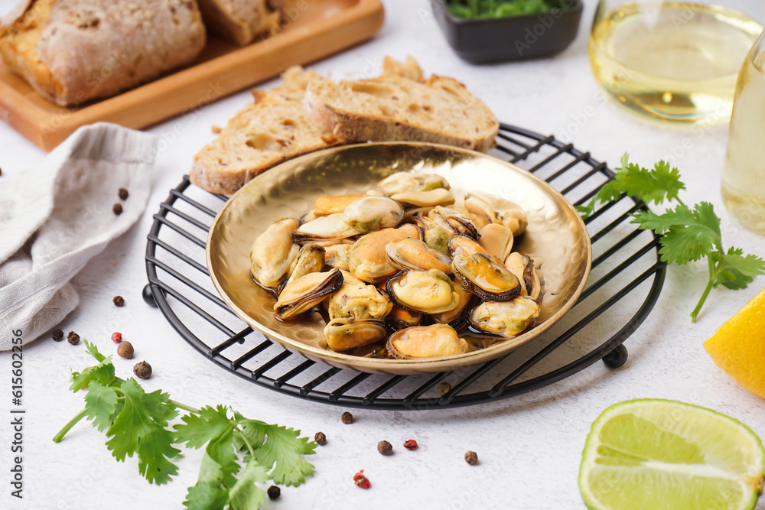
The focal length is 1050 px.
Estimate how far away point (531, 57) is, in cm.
62.6
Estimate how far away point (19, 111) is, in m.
0.532
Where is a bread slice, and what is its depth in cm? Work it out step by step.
Pixel: (402, 109)
Edges: (304, 100), (496, 118)
Size in the image = √((496 - 304)² + (118 - 100)²) = 193 px
Actual size ≈ 9.3 cm
Depth = focal length · actual size / size in the image = 1050 · 9.3 / 193 = 50.6 cm
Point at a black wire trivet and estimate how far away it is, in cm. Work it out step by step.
Pixel: (473, 384)
Edges: (151, 304), (660, 285)
Size in the image = √((660 - 151)² + (304 - 285)²) = 509 px
Actual size ≈ 20.4 cm
Depth = focal length · actual size / size in the image = 1050 · 20.4 / 509 = 42.1 cm
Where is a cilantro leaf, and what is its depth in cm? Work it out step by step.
Pixel: (144, 432)
Edges: (131, 378), (157, 484)
Size in the image = √((157 - 131)² + (484 - 378)²) = 109 px
Actual size ≈ 3.8 cm
Depth = focal length · actual size / size in the image = 1050 · 3.8 / 109 = 36.6 cm
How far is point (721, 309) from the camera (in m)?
0.432
